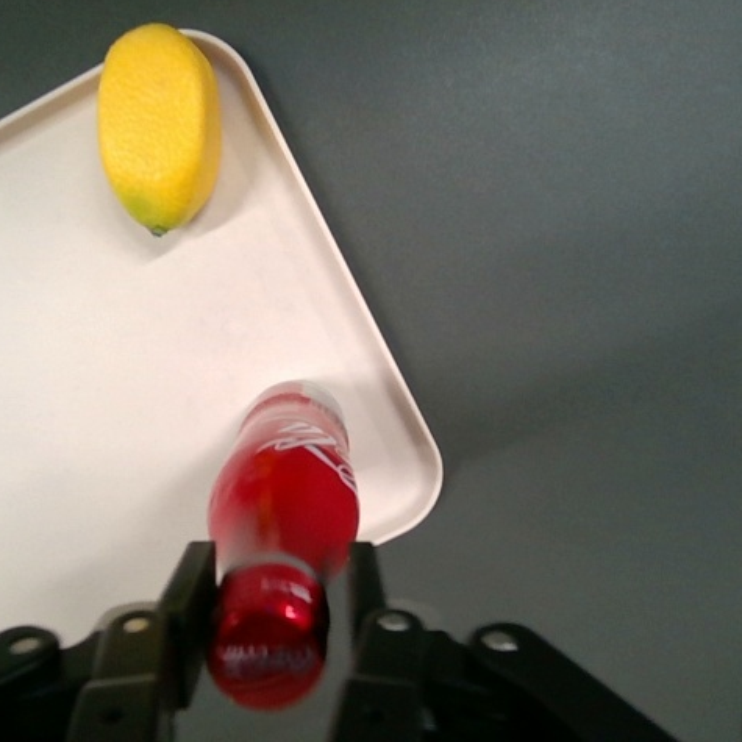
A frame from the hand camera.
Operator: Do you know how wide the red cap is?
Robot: Looks like 0.9 inches.
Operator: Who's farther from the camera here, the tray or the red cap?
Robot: The tray is further away.
